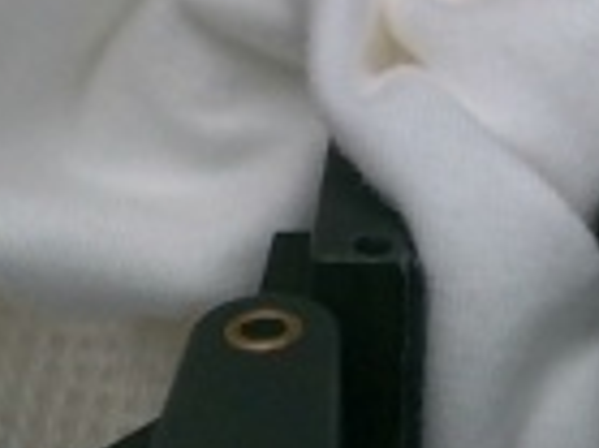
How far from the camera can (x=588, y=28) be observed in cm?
8.9

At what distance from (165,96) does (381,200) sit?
0.084 feet

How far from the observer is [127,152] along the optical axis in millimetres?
96

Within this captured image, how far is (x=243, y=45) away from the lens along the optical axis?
9.4 cm

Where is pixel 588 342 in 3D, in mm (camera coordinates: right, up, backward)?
(25, -10, -81)

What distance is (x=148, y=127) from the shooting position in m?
0.096

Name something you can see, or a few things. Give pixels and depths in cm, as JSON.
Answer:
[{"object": "white cloth", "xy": [131, 109], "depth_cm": 9.6}]

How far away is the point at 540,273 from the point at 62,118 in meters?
0.050

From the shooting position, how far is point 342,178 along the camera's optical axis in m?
0.088

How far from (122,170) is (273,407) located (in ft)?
0.131

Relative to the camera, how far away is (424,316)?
0.262ft

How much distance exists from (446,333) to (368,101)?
0.022m

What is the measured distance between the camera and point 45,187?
0.309 feet

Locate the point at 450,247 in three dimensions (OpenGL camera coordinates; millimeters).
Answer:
(13, -2, -79)

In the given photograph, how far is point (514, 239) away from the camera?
7.9 centimetres
